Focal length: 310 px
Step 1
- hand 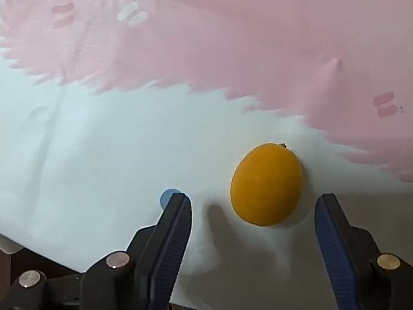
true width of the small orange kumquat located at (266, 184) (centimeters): 3.1
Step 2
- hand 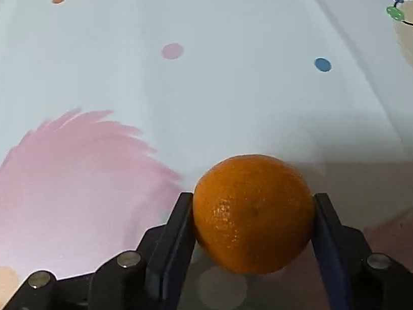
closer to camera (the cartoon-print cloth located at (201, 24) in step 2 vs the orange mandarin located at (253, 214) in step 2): orange mandarin
